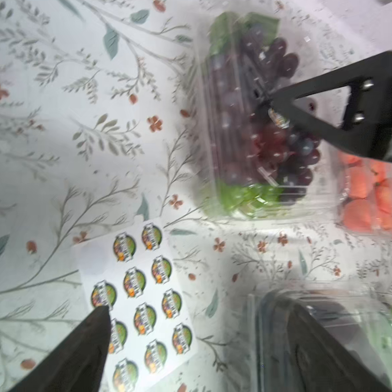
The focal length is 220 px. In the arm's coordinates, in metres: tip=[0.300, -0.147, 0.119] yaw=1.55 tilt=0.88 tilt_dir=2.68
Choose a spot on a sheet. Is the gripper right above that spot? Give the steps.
Sheet: at (142, 296)
Spot straight below the gripper: (144, 290)
Offset right in the picture ≈ -0.002 m
Offset up in the picture ≈ -0.005 m
Picture right, in the arm's axes = (cos(yaw), sin(yaw)) = (cos(1.55), sin(1.55)) = (0.021, 1.000)
Picture up, in the arm's axes = (-sin(yaw), cos(yaw)) = (-1.000, 0.021)
Move = offset right × picture right + offset up × picture up = -0.002 × (0.021, 1.000) + (-0.005) × (-1.000, 0.021) = (0.005, -0.002) m
Target = tip + move = (0.300, -0.147) + (0.005, -0.002) = (0.305, -0.149) m
Distance to move = √(0.005² + (-0.002)²) = 0.005 m
Lined up (within 0.02 m)? 0.005 < 0.02, so yes
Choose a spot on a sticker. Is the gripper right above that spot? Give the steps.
Sticker: at (278, 117)
Spot straight below the gripper: (144, 290)
Offset right in the picture ≈ 0.088 m
Offset up in the picture ≈ 0.133 m
Picture right, in the arm's axes = (cos(yaw), sin(yaw)) = (cos(1.55), sin(1.55)) = (0.021, 1.000)
Picture up, in the arm's axes = (-sin(yaw), cos(yaw)) = (-1.000, 0.021)
Move = offset right × picture right + offset up × picture up = 0.088 × (0.021, 1.000) + 0.133 × (-1.000, 0.021) = (-0.131, 0.091) m
Target = tip + move = (0.300, -0.147) + (-0.131, 0.091) = (0.169, -0.056) m
Distance to move = √((-0.131)² + 0.091²) = 0.160 m
Lined up (within 0.02 m)? 0.160 ≥ 0.02, so no
